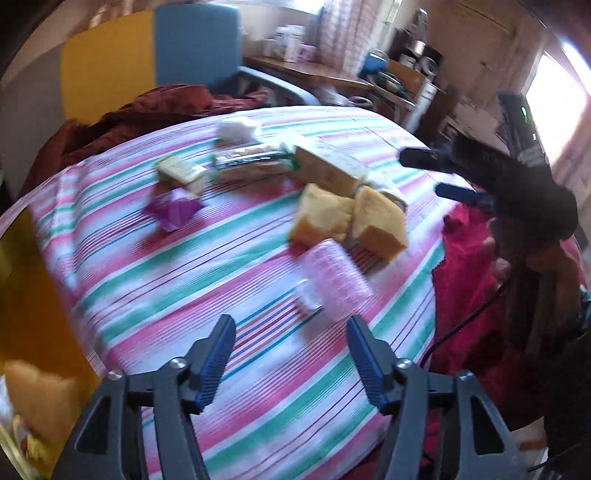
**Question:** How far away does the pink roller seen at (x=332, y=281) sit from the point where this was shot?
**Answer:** Close to 187 millimetres.

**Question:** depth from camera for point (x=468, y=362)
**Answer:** I'd say 179 millimetres.

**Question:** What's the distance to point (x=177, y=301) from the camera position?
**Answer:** It's roughly 179 millimetres from the lens.

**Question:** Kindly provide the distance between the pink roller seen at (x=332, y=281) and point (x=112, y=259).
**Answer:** That's roughly 220 millimetres.

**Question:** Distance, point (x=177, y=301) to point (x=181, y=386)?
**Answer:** Roughly 126 millimetres in a straight line.

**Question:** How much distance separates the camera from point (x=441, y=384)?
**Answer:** Close to 65 millimetres.

